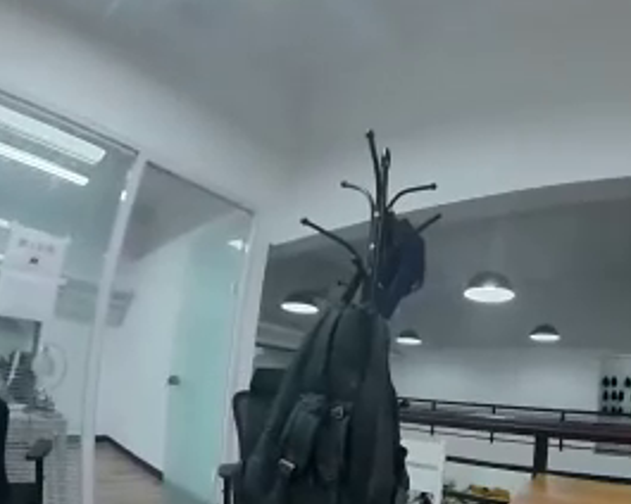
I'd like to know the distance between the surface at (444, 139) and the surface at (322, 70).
1.17m or so.
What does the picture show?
An office with a black coat rack holding a dark bag and a cap, glass partitions on the left, and dome-shaped hanging lamps and a dark railing behind.
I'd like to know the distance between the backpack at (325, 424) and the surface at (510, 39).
That's roughly 2.55m.
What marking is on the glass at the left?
A white paper sign with dark printing is on the glass.
